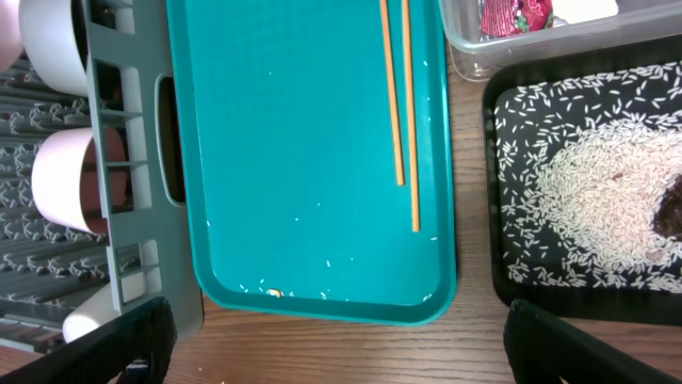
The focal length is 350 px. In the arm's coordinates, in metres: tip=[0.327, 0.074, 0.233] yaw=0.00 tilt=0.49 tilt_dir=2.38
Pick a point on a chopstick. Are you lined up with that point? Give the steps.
Chopstick: at (394, 127)
Spot straight below the gripper: (434, 205)
Error right in the image ≈ -0.037 m
Error up in the image ≈ 0.071 m
Image right, in the arm's axes = (cos(yaw), sin(yaw)) = (cos(0.00), sin(0.00)) = (1.000, 0.000)
Image up, in the arm's axes = (-sin(yaw), cos(yaw)) = (0.000, 1.000)
Move = error right * image right + error up * image up = -0.037 * (1.000, 0.000) + 0.071 * (0.000, 1.000) = (-0.037, 0.071) m
Target = tip + move = (0.327, 0.074) + (-0.037, 0.071) = (0.290, 0.145) m
Distance to move = sqrt((-0.037)^2 + 0.071^2) = 0.080 m
Lined up (within 0.02 m)? 0.080 >= 0.02, so no
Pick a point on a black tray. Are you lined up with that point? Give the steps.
Black tray: at (650, 307)
Spot straight below the gripper: (434, 205)
Error right in the image ≈ 0.160 m
Error up in the image ≈ -0.067 m
Image right, in the arm's axes = (cos(yaw), sin(yaw)) = (cos(0.00), sin(0.00)) = (1.000, 0.000)
Image up, in the arm's axes = (-sin(yaw), cos(yaw)) = (0.000, 1.000)
Move = error right * image right + error up * image up = 0.160 * (1.000, 0.000) + (-0.067) * (0.000, 1.000) = (0.160, -0.067) m
Target = tip + move = (0.327, 0.074) + (0.160, -0.067) = (0.487, 0.007) m
Distance to move = sqrt(0.160^2 + (-0.067)^2) = 0.173 m
Lined up (within 0.02 m)? 0.173 >= 0.02, so no
